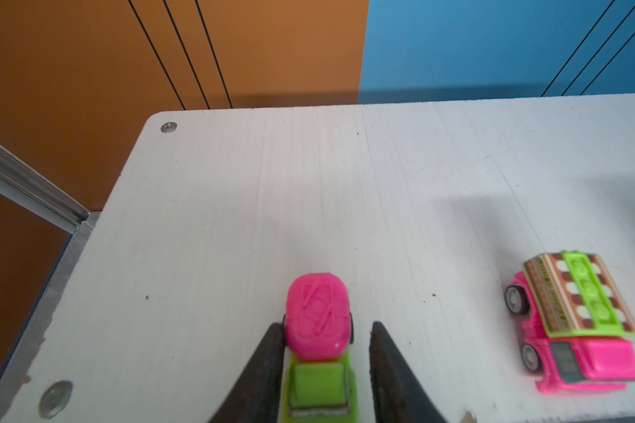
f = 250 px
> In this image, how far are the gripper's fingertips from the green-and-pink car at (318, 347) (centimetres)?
0.9 centimetres
